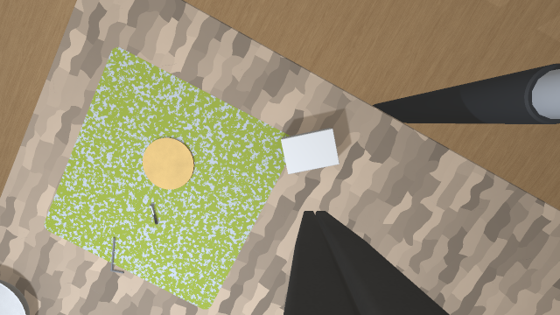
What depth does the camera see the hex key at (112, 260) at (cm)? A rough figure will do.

about 49cm

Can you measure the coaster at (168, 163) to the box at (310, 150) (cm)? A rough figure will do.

about 25cm

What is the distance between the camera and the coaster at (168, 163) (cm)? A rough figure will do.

about 46cm

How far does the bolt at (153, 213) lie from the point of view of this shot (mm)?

about 468mm

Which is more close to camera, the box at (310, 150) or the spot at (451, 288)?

the box at (310, 150)

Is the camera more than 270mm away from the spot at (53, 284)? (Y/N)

Y

